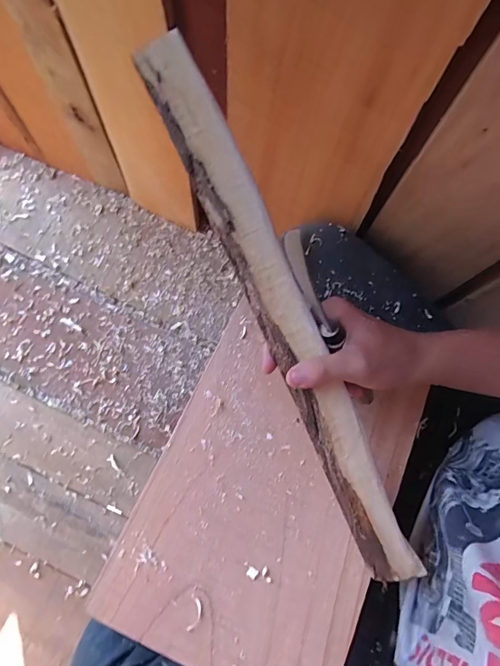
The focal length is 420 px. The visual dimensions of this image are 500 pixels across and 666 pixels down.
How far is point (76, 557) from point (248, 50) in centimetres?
61.7

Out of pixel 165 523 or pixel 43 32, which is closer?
pixel 165 523

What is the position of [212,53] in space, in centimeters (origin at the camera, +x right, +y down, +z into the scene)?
(-3.3, -24.8, 37.2)

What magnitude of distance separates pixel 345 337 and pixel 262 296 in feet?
0.229

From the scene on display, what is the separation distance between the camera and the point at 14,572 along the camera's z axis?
547mm

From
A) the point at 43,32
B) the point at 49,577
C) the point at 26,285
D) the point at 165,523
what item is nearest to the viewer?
the point at 165,523

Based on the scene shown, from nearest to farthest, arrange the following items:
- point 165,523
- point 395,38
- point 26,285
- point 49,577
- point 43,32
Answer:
point 395,38 → point 165,523 → point 43,32 → point 49,577 → point 26,285

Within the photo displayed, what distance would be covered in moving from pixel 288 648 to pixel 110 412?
1.252 ft

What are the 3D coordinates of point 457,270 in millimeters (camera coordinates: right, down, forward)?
(236, -71, 474)

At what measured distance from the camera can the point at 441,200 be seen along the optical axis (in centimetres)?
39.3

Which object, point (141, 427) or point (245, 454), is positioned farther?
point (141, 427)

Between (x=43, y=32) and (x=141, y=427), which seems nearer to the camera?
(x=43, y=32)

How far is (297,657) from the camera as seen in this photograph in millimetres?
330

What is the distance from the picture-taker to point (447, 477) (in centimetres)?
37.2

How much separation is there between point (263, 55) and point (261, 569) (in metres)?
0.421

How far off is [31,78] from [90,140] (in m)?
0.094

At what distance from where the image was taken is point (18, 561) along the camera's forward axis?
0.551m

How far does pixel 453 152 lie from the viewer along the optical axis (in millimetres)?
339

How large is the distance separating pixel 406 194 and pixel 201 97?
21.7cm

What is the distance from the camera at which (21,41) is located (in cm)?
43.6

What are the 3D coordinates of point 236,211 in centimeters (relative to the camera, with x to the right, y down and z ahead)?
(-1.0, -9.0, 30.7)

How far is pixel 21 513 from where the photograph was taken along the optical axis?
0.565 meters

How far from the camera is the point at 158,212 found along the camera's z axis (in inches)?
26.12
